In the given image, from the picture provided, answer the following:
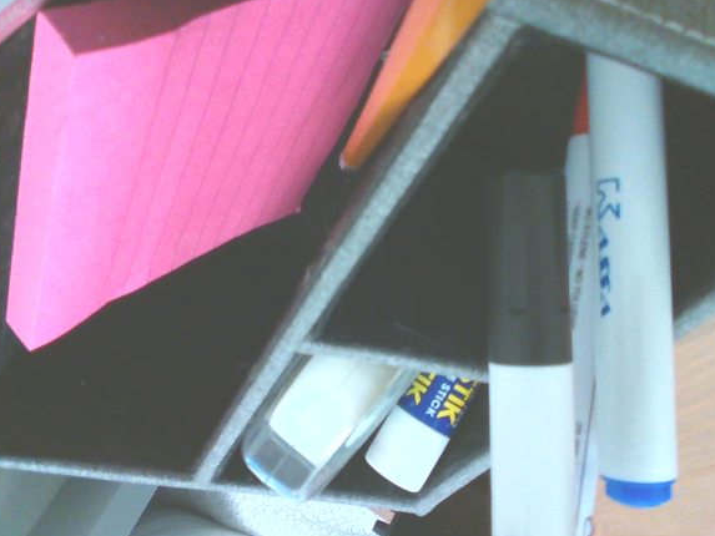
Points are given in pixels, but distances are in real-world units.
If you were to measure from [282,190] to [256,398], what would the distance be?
8.1 cm

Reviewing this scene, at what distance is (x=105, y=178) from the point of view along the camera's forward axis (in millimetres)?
160

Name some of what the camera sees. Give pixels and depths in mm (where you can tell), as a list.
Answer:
- marker [532, 454]
- glue stick [421, 430]: 223 mm
- blue-capped white pen [632, 278]: 145 mm
- holder [363, 234]: 129 mm

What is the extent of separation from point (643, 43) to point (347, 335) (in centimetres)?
9.0

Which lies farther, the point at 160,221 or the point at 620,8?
the point at 160,221

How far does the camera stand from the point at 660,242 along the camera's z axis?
0.476ft

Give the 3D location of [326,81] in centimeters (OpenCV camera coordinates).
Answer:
(-0.8, -4.9, 19.8)

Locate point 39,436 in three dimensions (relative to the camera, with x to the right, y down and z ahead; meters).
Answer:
(-0.095, 0.050, 0.227)

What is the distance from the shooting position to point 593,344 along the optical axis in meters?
0.156

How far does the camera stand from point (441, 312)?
17.7cm

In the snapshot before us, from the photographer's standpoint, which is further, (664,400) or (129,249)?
(129,249)

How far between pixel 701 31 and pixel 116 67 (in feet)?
0.306

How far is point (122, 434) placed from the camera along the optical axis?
0.764 ft

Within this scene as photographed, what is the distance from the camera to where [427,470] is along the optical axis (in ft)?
0.747

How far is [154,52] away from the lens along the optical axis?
0.449ft

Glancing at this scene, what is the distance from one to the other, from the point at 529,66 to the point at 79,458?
0.560 ft

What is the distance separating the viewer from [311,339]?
0.159 m

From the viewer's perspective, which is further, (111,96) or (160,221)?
(160,221)
